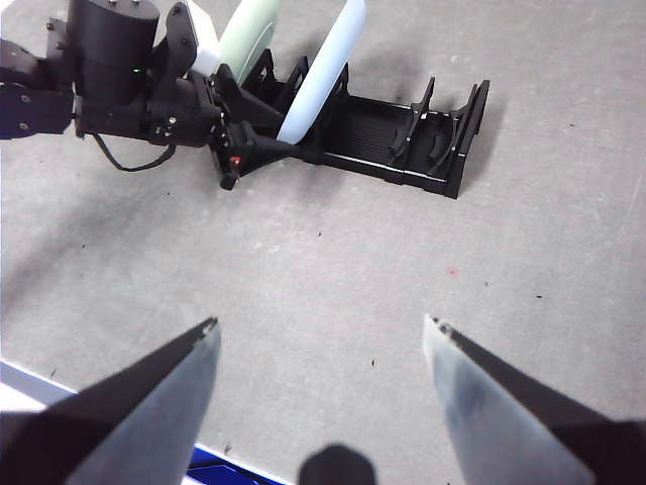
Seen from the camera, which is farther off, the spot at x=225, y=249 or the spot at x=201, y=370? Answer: The farther one is the spot at x=225, y=249.
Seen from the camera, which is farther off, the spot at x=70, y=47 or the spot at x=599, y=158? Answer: The farther one is the spot at x=599, y=158.
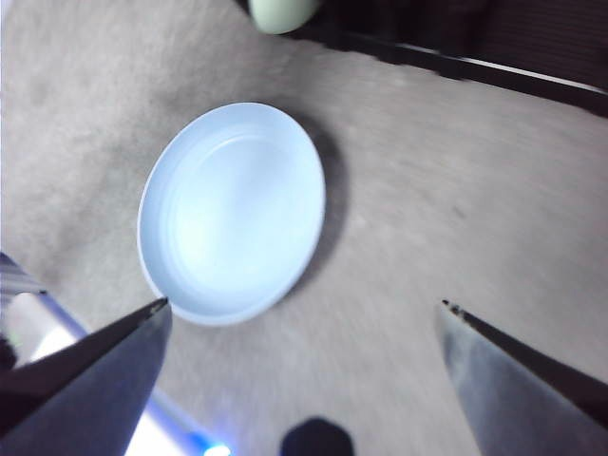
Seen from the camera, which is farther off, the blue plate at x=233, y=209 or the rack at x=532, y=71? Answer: The farther one is the blue plate.
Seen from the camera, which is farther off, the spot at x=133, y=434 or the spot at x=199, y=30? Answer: The farther one is the spot at x=199, y=30.
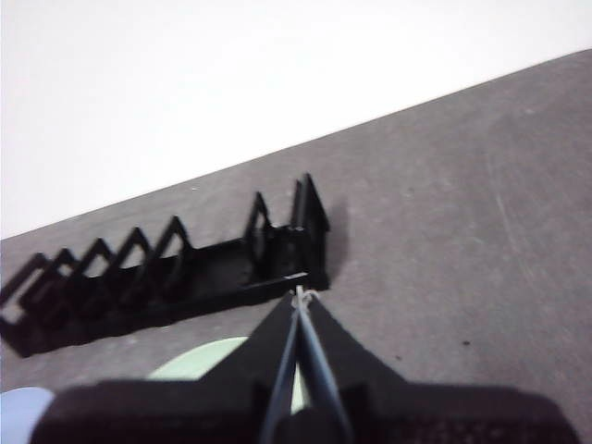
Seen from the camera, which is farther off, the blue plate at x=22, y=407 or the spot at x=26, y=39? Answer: The farther one is the spot at x=26, y=39.
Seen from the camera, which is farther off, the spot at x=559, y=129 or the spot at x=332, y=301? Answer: The farther one is the spot at x=559, y=129.
